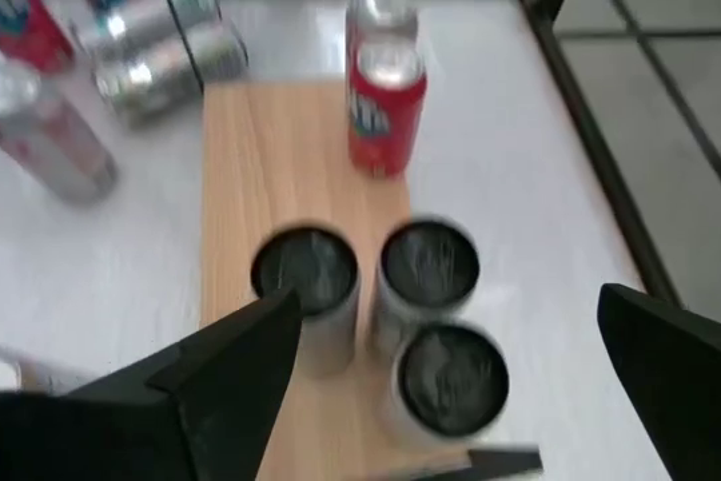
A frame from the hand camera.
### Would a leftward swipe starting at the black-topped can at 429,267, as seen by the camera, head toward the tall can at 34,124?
Yes

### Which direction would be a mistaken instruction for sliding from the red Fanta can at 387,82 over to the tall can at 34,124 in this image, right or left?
Right

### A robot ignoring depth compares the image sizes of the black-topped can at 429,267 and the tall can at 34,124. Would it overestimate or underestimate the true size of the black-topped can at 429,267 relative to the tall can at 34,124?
Overestimate

